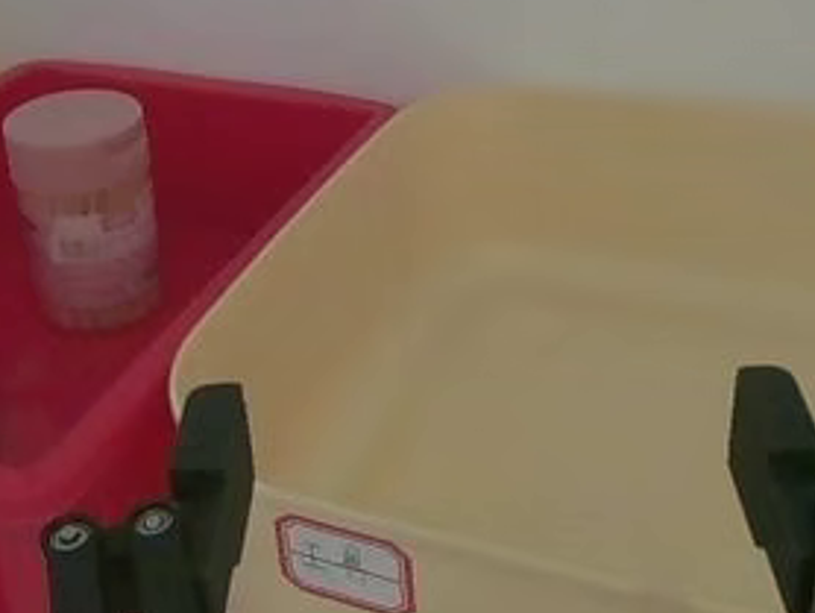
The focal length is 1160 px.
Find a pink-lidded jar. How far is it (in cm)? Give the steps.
Location: (77, 142)
Opposite edges: (69, 91), (105, 325)
Apparent size = √((105 − 69)² + (325 − 91)²) = 237 px
Real size ≈ 8.9 cm
Distance = focal length × real size ÷ apparent size = 1160 × 8.9 ÷ 237 = 43.6 cm
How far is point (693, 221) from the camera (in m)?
0.455
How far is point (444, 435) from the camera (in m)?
0.387
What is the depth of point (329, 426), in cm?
38.0
